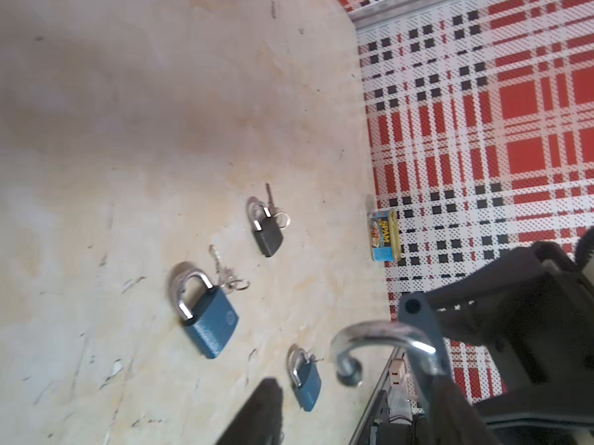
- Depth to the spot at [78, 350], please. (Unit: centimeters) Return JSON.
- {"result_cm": 20.3}
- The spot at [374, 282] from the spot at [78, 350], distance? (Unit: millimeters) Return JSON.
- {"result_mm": 548}
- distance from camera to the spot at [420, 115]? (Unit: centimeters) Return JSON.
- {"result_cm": 74.5}
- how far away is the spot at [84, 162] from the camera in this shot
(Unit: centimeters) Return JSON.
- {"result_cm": 21.3}
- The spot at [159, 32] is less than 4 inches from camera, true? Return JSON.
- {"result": false}
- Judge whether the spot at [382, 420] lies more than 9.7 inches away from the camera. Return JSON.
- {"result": true}
